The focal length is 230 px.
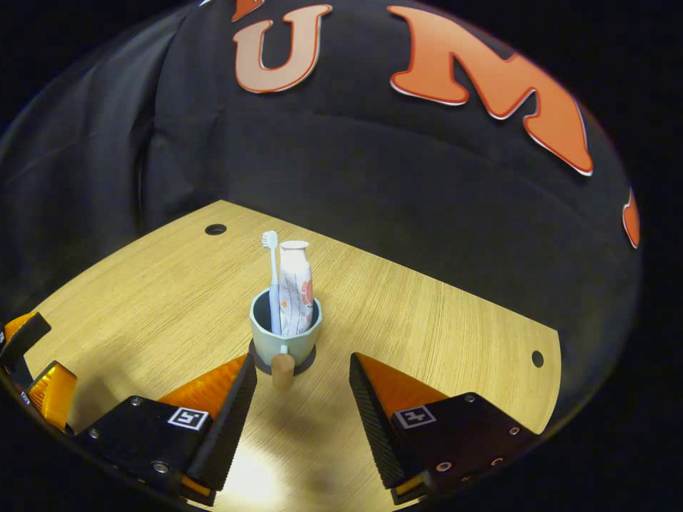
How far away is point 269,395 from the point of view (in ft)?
0.709

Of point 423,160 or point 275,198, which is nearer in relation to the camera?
point 423,160

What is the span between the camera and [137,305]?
25.9cm

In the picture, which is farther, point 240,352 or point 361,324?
point 361,324

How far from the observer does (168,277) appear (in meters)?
0.333

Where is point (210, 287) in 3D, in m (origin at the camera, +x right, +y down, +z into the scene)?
(-0.222, 0.062, 0.341)

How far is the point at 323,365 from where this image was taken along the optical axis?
0.890 ft

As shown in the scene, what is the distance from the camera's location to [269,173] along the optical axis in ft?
1.437

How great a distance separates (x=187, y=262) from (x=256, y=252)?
14.9 cm

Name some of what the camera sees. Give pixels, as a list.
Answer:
- dark round coaster (308, 363)

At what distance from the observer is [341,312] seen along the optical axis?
0.362 metres

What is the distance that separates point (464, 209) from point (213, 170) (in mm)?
596

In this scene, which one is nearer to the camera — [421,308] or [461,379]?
[461,379]

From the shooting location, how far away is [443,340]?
0.342 meters

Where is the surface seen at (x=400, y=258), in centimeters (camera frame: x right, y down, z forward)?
(11.6, 0.5, 43.6)

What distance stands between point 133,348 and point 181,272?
0.198m

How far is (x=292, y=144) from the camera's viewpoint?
14.52 inches

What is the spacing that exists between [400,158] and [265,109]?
0.275 m
